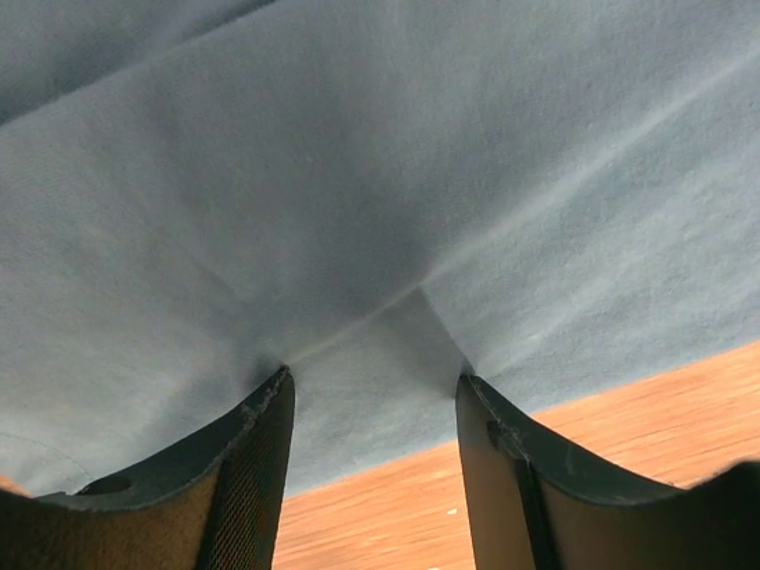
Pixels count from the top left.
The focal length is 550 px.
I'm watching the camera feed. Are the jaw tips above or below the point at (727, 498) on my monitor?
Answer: Above
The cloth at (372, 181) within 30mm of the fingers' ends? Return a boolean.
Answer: False
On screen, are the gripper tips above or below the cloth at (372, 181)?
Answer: Below
